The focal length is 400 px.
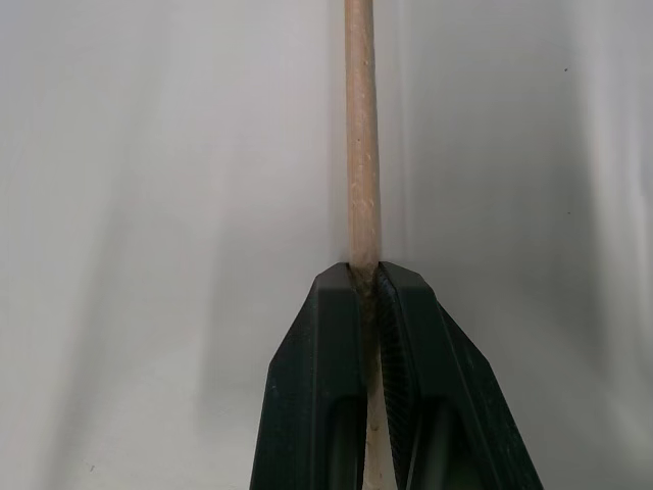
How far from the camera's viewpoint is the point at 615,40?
4.61 inches

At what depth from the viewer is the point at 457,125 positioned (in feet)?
0.35

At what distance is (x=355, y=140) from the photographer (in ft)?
0.34

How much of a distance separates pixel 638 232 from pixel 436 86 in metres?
0.07

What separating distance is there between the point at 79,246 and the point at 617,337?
135mm

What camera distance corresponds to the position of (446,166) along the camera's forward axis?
10.4 centimetres

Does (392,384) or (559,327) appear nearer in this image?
(392,384)

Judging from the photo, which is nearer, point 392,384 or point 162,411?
point 392,384

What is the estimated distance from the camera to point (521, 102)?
0.11m

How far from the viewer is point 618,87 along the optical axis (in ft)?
0.37

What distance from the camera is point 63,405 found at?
0.311ft

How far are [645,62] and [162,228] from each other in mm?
143

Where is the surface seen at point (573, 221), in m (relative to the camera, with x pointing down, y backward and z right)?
(-0.007, -0.103, 0.064)

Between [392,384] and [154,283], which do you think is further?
[154,283]

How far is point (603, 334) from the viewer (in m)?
0.09

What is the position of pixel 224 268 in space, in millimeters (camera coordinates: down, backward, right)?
(6, -99, -25)

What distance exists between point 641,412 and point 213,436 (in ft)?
0.32

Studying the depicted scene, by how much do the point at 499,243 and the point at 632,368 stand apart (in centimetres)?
4.1

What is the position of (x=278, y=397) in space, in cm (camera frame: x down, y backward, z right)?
(2.3, -6.1, -0.7)

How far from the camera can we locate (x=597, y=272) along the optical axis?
0.10 meters

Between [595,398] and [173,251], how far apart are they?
105 millimetres
